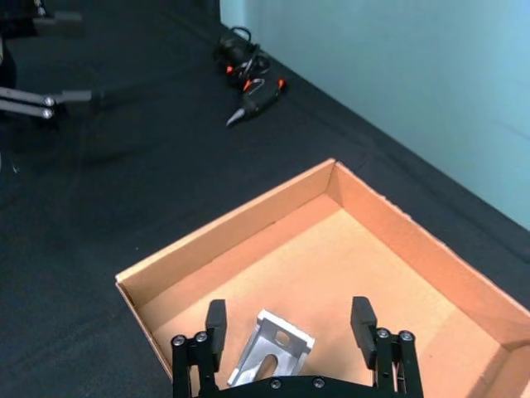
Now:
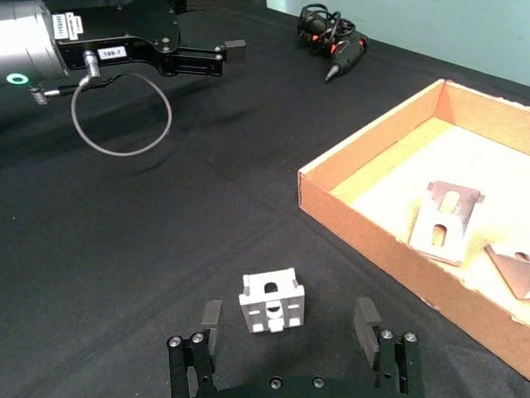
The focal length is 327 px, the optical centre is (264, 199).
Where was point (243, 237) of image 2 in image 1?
[44, 342]
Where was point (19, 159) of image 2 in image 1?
out of view
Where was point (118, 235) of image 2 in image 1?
out of view
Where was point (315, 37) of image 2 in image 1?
[229, 69]
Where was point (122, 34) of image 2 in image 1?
out of view
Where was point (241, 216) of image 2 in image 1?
[56, 309]
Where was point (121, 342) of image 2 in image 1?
out of view
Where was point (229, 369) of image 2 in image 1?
out of view
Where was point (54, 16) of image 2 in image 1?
out of view
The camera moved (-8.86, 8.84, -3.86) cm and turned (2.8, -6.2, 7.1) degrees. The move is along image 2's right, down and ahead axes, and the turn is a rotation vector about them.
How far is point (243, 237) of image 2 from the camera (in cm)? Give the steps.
Same point in image 1: (44, 342)
Lens distortion: small
With the camera's turn undone = (44, 342) rotated by (-2.8, 6.2, -7.1) degrees = (107, 375)
Parallax in y = 375 − 237 = 138 px
Pixels from centre = 375 − 199 = 176 px
Depth = (focal length × move down − pixels from centre × move ahead) / parallax = (327 × 8.84 − 176 × (-3.86)) / 138 = (2890.68 − (-679.36)) / 138 = 3570.04 / 138 = 25.9 cm
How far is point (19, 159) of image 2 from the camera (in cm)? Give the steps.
Same point in image 1: out of view, so can't triangulate
Depth ≈ 35.1 cm
